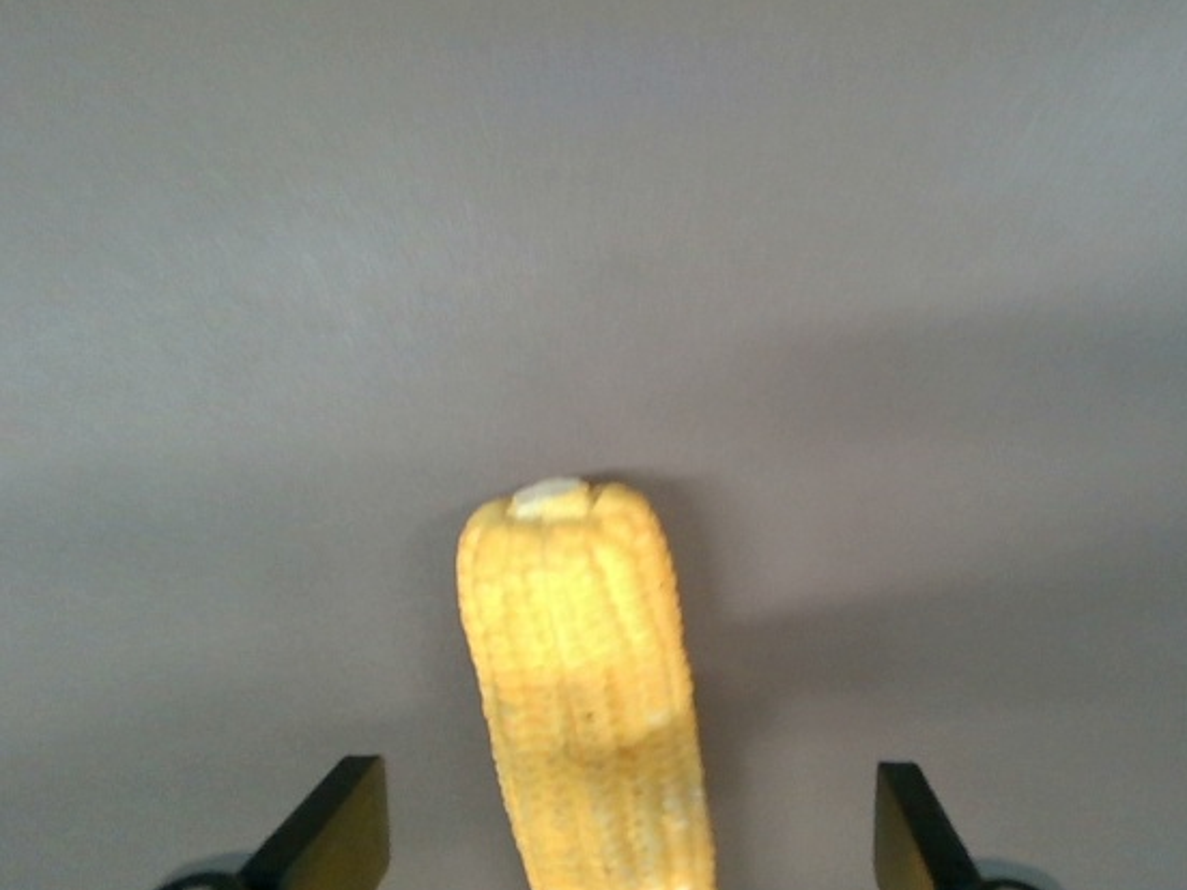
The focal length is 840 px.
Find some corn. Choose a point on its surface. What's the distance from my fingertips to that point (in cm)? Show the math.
Where the fingertips would meet: at (638, 781), depth ≈ 16.4 cm
Corn: at (566, 566), depth ≈ 17.7 cm
Forward = object depth - fingertip depth = 17.7 - 16.4 = 1.3 cm
Right of the fingertips ≈ -1.6 cm
Down from the fingertips ≈ -4.1 cm
Total distance = √(forward² + right² + down²) = √(1.3² + (-1.6)² + (-4.1)²) = 4.6 cm
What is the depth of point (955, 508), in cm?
21.7
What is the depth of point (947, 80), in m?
0.196
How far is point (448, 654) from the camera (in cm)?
22.7
